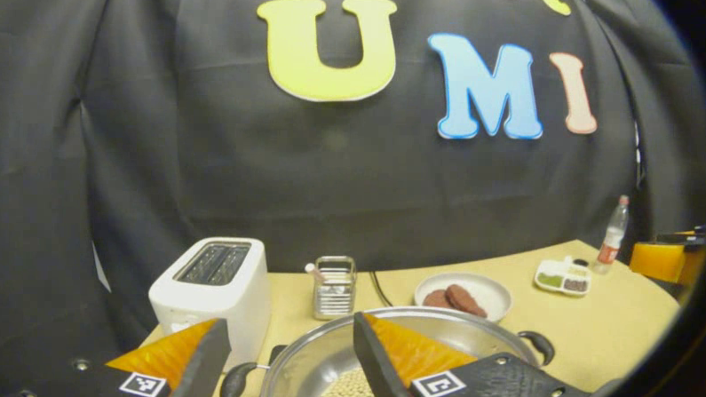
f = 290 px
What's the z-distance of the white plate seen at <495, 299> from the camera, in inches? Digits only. 22.2
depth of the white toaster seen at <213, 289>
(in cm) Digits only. 31.4
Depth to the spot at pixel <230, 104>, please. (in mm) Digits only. 593
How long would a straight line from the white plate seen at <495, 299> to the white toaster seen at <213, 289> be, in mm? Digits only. 587
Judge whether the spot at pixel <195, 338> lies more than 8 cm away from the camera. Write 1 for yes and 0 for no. 1
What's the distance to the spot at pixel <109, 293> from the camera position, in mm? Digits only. 586
